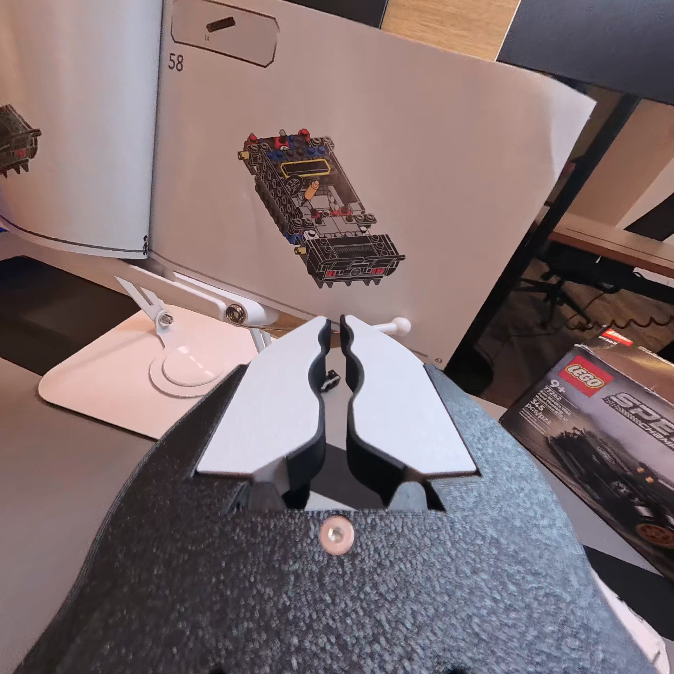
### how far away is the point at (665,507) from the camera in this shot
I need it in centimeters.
I'd estimate 23 centimeters.

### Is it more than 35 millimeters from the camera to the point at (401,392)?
yes

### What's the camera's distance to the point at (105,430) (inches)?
It's 10 inches away.

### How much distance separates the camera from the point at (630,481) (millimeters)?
Roughly 249 millimeters.

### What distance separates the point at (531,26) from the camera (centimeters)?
That's 19 centimeters.

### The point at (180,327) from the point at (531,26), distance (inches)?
Best guess: 16 inches.

